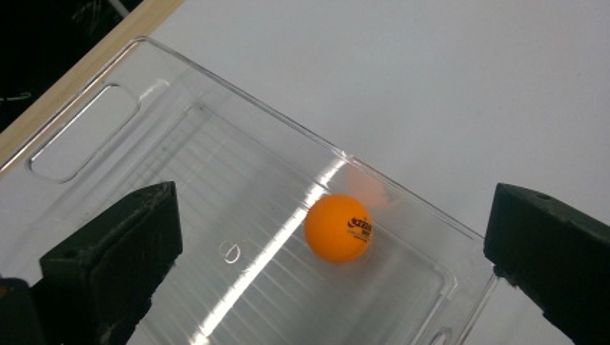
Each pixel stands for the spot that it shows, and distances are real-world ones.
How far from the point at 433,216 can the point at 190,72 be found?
0.255 metres

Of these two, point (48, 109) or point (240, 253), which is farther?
point (48, 109)

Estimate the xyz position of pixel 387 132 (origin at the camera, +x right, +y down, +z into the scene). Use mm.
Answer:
(62, -29, 230)

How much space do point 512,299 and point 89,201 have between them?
12.61 inches

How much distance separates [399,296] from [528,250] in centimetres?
12.3

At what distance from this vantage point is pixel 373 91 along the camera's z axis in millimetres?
248

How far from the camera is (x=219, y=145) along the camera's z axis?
26.0 cm

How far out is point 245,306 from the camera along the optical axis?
20.3 centimetres

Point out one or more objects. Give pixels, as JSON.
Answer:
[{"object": "clear tray", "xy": [217, 144]}]

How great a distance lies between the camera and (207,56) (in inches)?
12.17

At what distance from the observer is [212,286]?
213 millimetres

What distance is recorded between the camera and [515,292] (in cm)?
17.3

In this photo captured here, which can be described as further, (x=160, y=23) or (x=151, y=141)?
(x=160, y=23)

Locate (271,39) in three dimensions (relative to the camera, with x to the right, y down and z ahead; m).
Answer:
(-0.031, -0.127, 0.298)

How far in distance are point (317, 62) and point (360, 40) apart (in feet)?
0.139

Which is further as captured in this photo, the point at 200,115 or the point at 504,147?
the point at 200,115

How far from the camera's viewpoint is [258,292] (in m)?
0.205

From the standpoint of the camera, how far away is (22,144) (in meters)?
0.346
